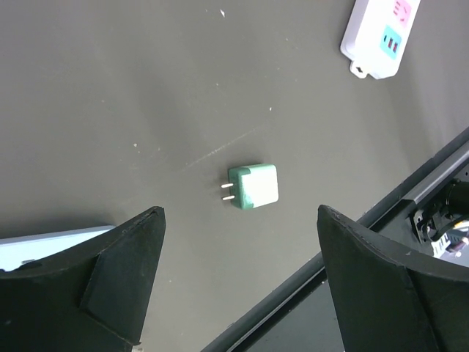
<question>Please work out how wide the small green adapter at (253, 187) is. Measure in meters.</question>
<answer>0.051 m</answer>
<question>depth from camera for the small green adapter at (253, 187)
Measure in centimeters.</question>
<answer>28.7 cm</answer>
